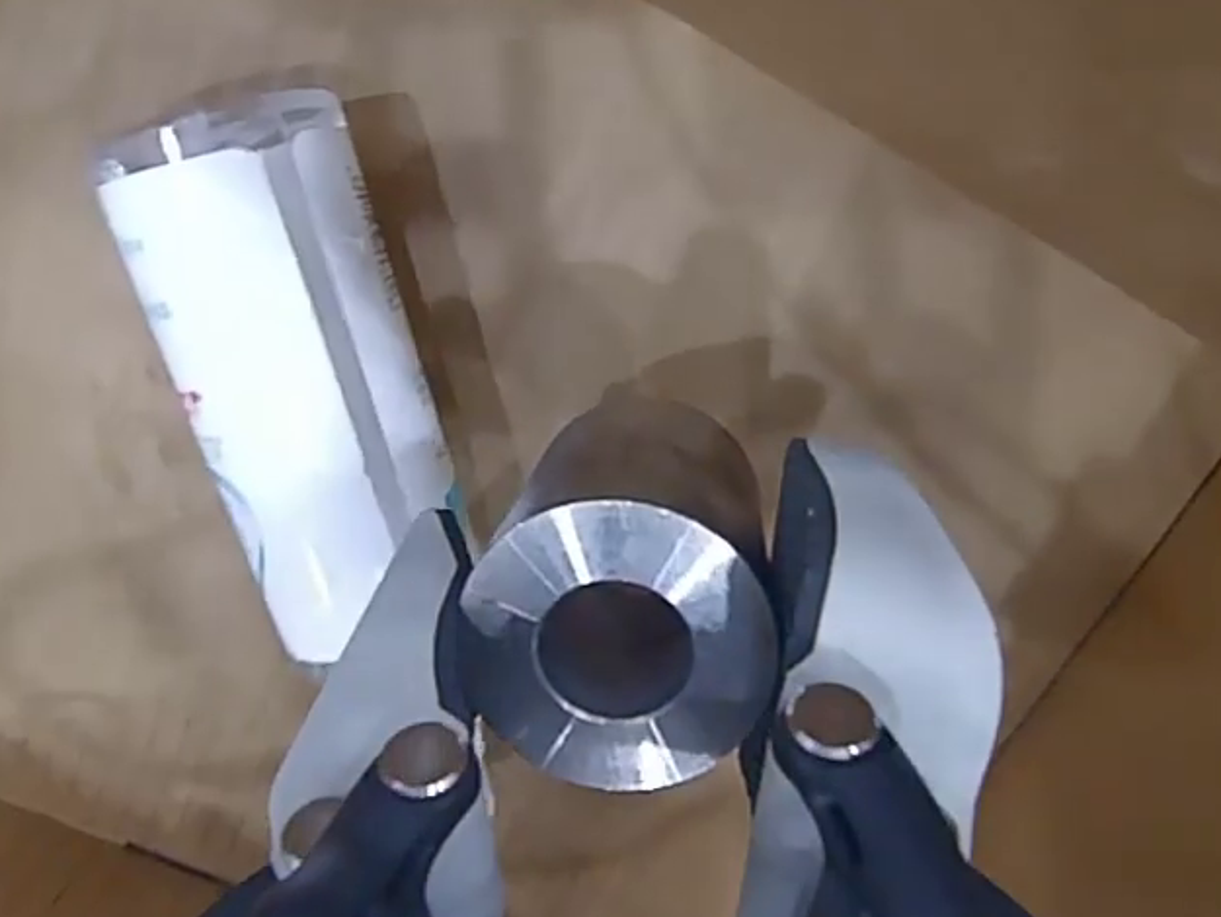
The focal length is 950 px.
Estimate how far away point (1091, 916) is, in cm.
17.6
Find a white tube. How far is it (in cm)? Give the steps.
Pixel: (238, 215)
Edge pixels: (186, 413), (407, 324)
Size in the image = sqrt((407 - 186)^2 + (413 - 324)^2) = 238 px
Real size: about 3.7 cm
Distance = focal length * real size / size in the image = 950 * 3.7 / 238 = 14.8 cm
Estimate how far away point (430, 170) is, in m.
0.17
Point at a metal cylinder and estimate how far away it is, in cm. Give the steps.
Pixel: (619, 607)
Edge pixels: (462, 601), (766, 583)
Size in the image = sqrt((766 - 462)^2 + (601 - 583)^2) = 305 px
Real size: about 3.2 cm
Distance = focal length * real size / size in the image = 950 * 3.2 / 305 = 10.0 cm
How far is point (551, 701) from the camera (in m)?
0.10
